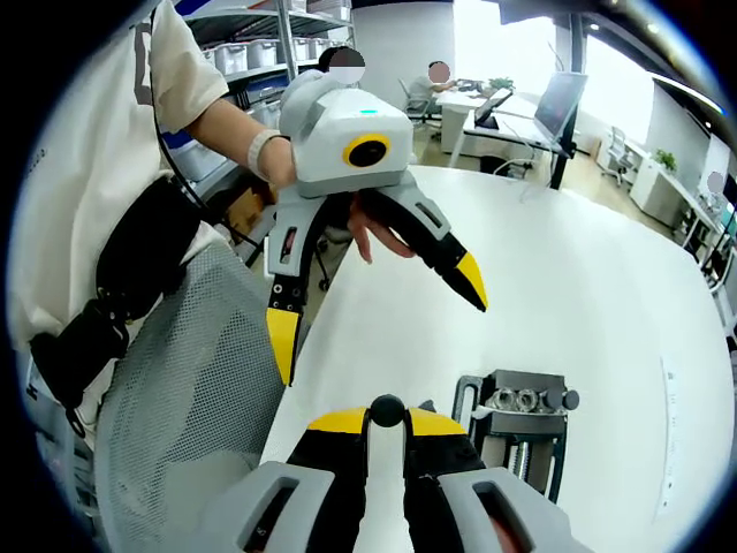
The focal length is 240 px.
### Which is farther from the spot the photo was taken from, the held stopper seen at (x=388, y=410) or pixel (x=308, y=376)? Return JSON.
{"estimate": "pixel (x=308, y=376)"}

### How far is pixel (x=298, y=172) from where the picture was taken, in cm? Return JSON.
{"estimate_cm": 13.2}

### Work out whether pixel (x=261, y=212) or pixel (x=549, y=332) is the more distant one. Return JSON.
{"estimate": "pixel (x=261, y=212)"}

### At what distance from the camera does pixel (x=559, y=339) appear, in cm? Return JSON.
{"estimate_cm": 25.0}

